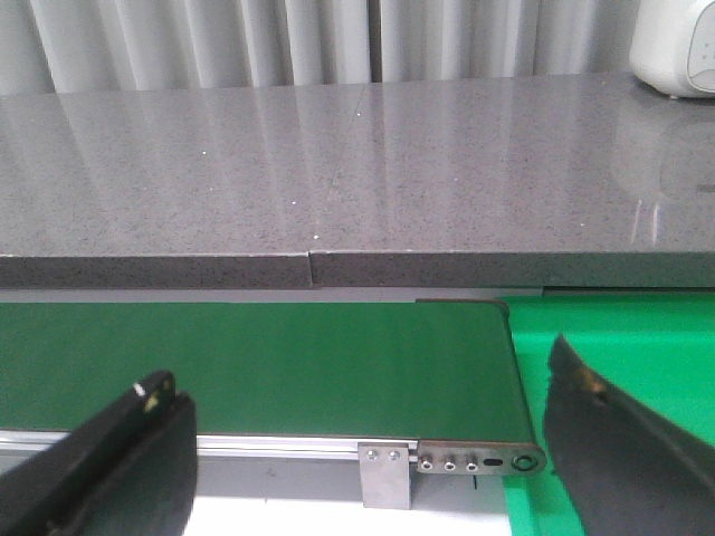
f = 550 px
Along the camera's viewing axis, point [409, 245] is 52.8cm out.
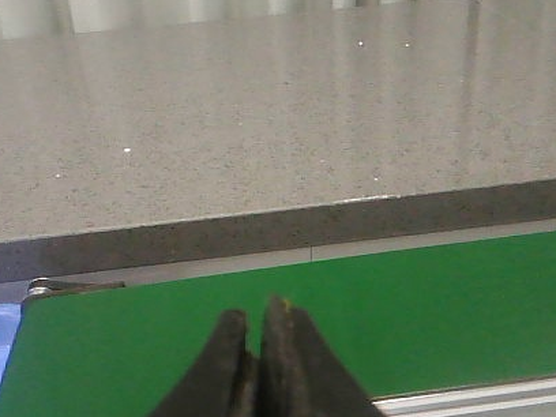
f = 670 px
Along the camera's viewing axis, point [280, 352] is 10.3cm out.
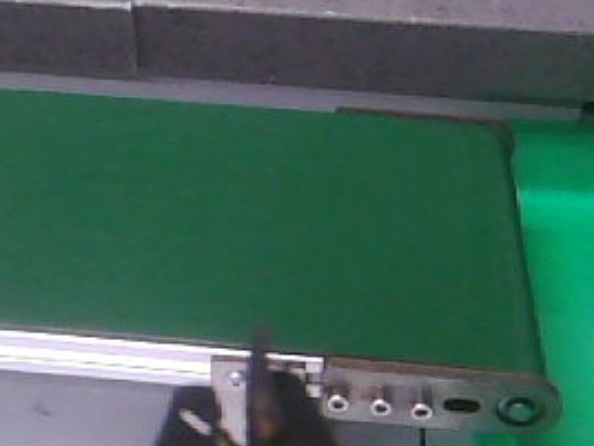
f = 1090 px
Along the camera's viewing axis, point [16, 422] is 44.6cm out.
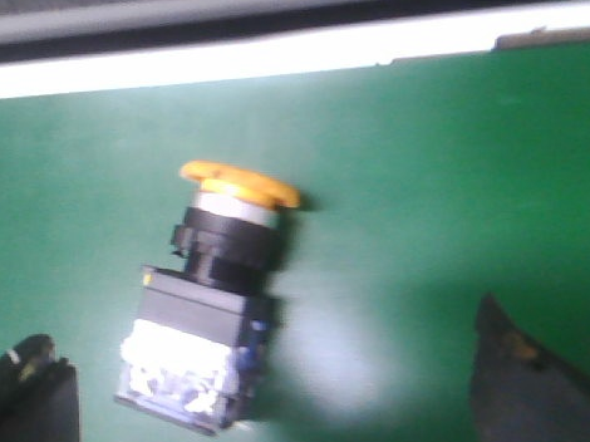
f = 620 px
Along the camera's viewing axis, point [492, 140] is 20.6cm out.
